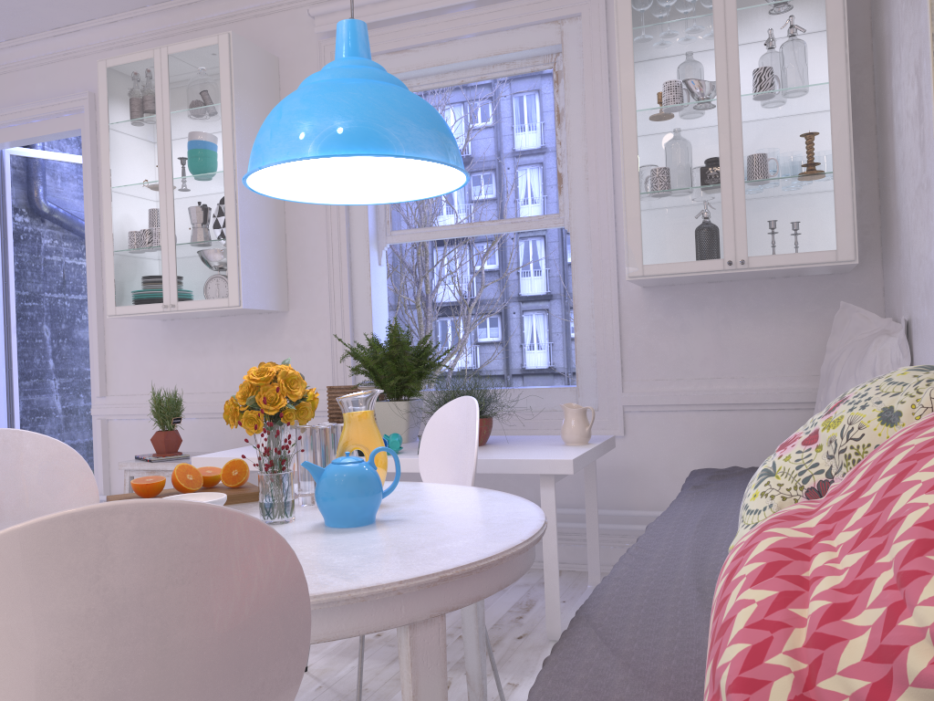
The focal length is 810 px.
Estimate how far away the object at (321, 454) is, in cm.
191.6
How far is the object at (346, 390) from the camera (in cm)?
368.6
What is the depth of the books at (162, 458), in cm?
389.7
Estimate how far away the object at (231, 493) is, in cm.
201.2
